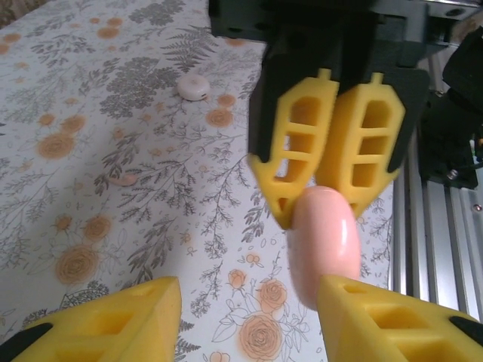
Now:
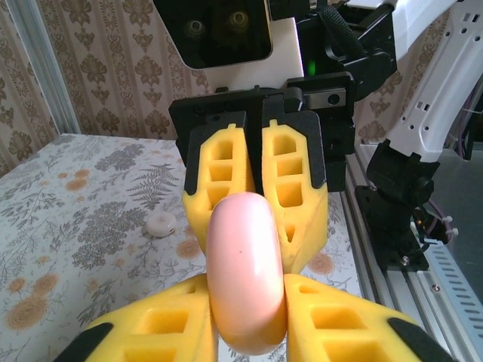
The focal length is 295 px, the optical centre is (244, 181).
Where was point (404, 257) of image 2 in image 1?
[453, 171]
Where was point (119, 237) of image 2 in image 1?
[148, 93]
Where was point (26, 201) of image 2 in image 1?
[56, 41]
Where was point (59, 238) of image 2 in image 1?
[89, 84]
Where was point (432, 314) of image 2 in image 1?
[463, 231]
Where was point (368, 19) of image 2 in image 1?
out of view
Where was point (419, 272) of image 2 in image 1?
[463, 189]
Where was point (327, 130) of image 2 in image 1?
moved
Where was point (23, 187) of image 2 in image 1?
[53, 26]
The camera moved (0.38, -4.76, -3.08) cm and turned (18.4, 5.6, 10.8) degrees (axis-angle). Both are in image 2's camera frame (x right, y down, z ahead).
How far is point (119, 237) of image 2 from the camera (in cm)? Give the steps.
In image 1: (148, 93)
Lens distortion: small
Without the rotation = (148, 93) rotated by (-18.4, -5.6, -10.8) degrees = (113, 210)
Disparity in y = 210 - 237 = -27 px
Pixels from centre = 210 - 181 = 29 px
Depth = (focal length × move down - pixels from centre × move ahead) / disparity = (295 × (-4.76) - 29 × (-3.08)) / (-27) = (-1404.2 - (-89.32)) / (-27) = -1314.88 / (-27) = 48.7 cm
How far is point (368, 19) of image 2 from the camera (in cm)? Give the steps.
In image 1: out of view, so can't triangulate
Estimated depth ≈ 23.0 cm
